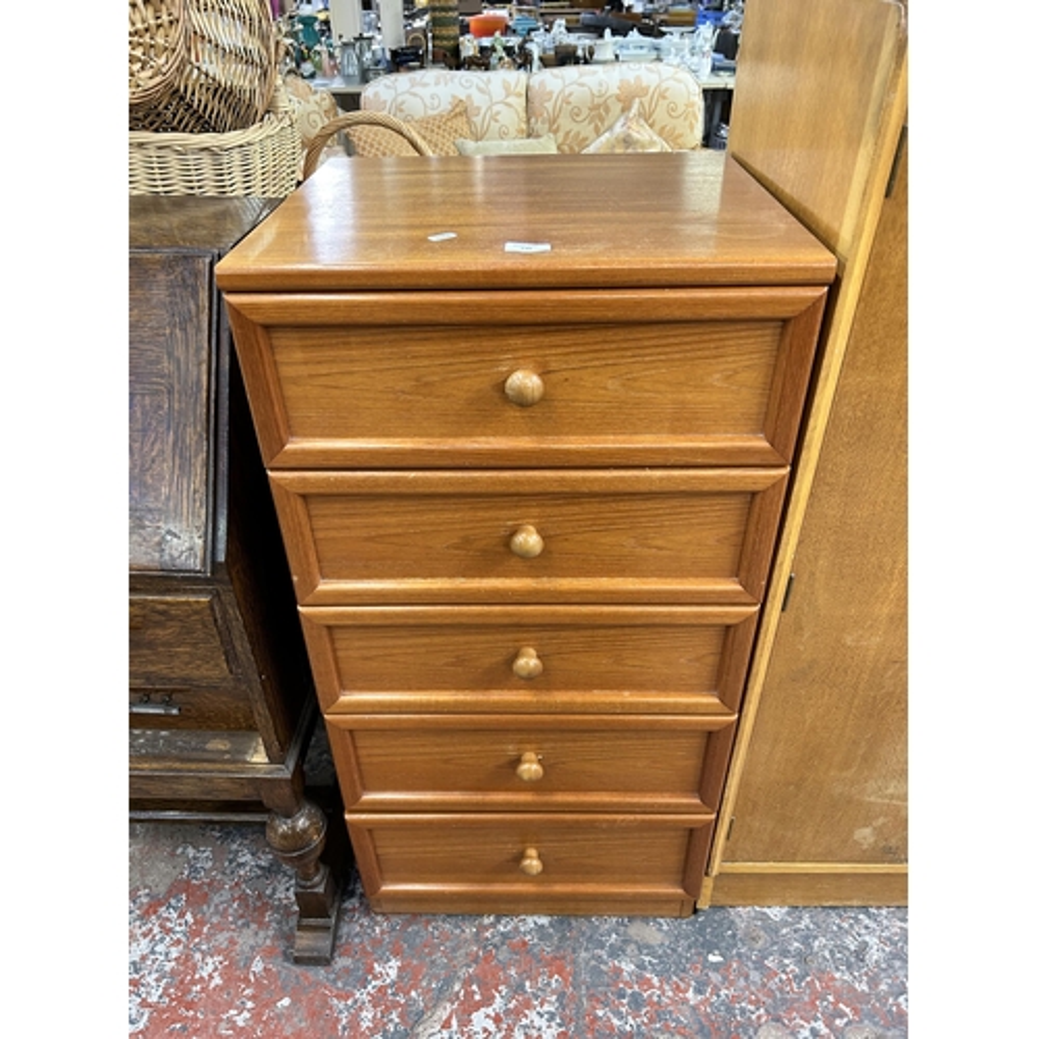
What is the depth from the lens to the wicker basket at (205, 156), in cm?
106.6
